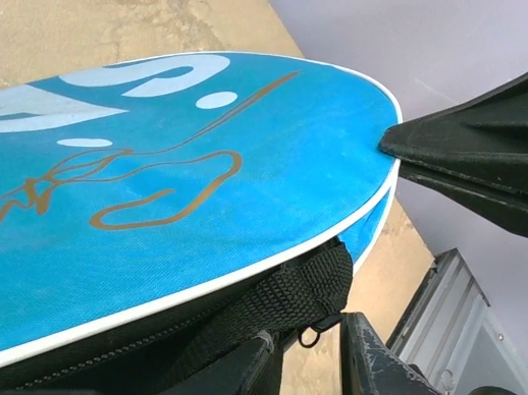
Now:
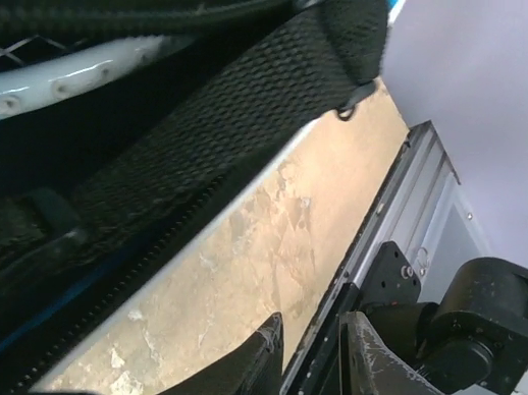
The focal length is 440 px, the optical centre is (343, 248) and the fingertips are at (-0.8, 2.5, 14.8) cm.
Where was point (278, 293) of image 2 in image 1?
out of view
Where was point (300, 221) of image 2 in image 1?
[322, 348]
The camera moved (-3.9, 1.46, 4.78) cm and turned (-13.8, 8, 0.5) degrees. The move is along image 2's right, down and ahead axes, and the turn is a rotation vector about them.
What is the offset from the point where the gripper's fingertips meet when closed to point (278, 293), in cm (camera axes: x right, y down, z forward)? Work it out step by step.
Match in image 1: out of view, so can't triangulate
Estimated depth ≈ 31.9 cm
Right of the camera = (x - centre x) · depth / focal length = (278 - 343) · 31.9 / 440 = -4.7 cm
Down from the camera = (y - centre y) · depth / focal length = (293 - 248) · 31.9 / 440 = 3.3 cm
From the fingertips = (right, down, depth) - fingertips = (-4.7, 3.3, 31.9) - (-0.8, 2.5, 14.8) = (-3.9, 0.8, 17.1) cm
Is that point where the fingertips would close? no
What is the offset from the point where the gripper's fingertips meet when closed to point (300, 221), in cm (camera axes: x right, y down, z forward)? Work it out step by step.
Match in image 1: (322, 348)
Lens distortion: small
Corrected for the turn = (322, 348) rotated by (13.8, -8, -0.5) degrees = (261, 241)
Parallax in x = 261 - 300 = -39 px
Pixels from centre = 261 - 343 = -82 px
Depth = (focal length · move right - pixels from centre · move ahead) / parallax = (440 · (-3.9) - (-82) · 4.78) / (-39) = (-1716 - (-391.96)) / (-39) = -1324.04 / (-39) = 33.9 cm
Right of the camera = (x - centre x) · depth / focal length = (300 - 343) · 33.9 / 440 = -3.3 cm
Down from the camera = (y - centre y) · depth / focal length = (221 - 248) · 33.9 / 440 = -2.1 cm
From the fingertips = (right, down, depth) - fingertips = (-3.3, -2.1, 33.9) - (-0.8, 2.5, 14.8) = (-2.5, -4.6, 19.1) cm
Is that point where the fingertips would close? no
